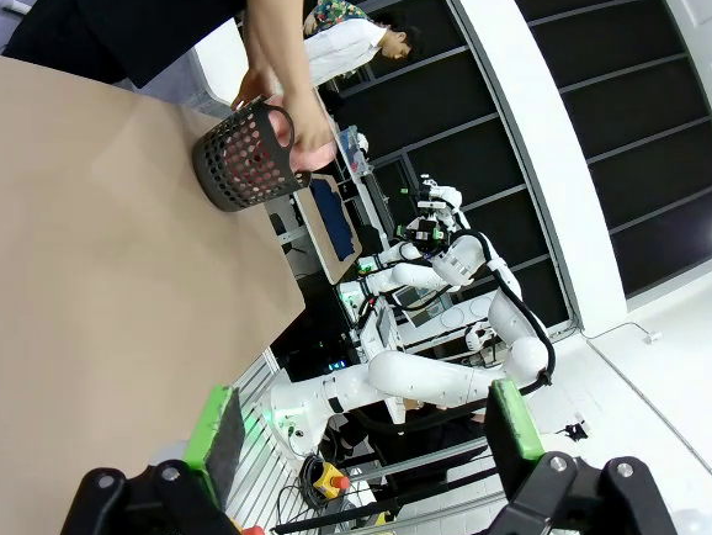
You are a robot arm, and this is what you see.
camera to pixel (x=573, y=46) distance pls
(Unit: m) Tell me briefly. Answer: Approximately 3.75m.
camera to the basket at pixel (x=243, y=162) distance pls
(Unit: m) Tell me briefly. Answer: Approximately 0.89m.
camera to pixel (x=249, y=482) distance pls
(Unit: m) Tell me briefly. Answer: Approximately 0.90m.
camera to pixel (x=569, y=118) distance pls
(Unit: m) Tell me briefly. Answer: Approximately 3.94m.
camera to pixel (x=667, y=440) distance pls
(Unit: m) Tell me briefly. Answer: Approximately 2.26m.
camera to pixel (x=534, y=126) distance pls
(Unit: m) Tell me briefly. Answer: Approximately 3.90m.
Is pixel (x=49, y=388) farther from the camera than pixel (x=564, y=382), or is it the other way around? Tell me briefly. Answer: Probably pixel (x=564, y=382).
